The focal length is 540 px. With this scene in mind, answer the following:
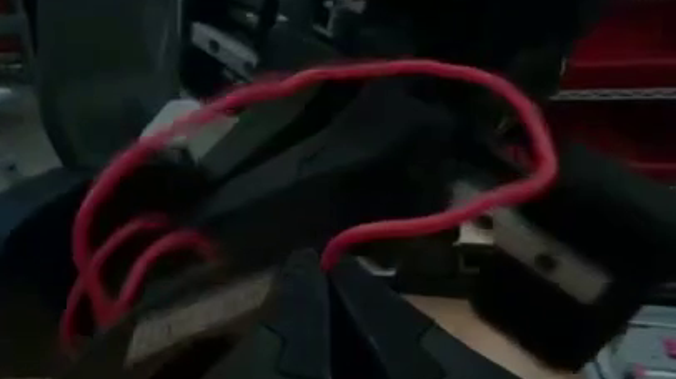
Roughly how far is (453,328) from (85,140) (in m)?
1.307

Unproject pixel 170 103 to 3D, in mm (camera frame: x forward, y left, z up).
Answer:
(1268, 406, 207)

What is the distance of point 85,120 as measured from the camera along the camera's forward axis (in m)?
1.453

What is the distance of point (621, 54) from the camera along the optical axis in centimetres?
180.1

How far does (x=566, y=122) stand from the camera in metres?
1.921

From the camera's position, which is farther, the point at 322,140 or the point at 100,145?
the point at 100,145

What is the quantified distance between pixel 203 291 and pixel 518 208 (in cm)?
9.3

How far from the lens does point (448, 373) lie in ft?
0.206

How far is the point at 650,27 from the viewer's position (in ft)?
5.992

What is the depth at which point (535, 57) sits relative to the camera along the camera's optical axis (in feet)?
0.570

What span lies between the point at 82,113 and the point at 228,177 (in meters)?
1.497

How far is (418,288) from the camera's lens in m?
0.548

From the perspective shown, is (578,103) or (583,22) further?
(578,103)

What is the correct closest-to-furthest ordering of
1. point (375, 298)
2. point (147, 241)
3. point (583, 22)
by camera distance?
point (375, 298)
point (147, 241)
point (583, 22)

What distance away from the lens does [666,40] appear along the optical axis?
179.6 centimetres

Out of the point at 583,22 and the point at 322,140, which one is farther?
the point at 583,22

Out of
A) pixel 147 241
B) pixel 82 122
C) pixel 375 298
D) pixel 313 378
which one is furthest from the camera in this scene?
pixel 82 122

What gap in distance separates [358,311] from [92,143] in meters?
1.574

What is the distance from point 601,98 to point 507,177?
1.826 metres

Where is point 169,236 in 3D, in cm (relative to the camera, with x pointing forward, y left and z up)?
(11.7, 3.8, -1.1)

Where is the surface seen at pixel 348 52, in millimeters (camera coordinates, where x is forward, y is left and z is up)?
(171, -3, 43)

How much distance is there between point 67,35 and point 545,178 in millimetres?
1506

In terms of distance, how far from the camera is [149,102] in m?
1.398
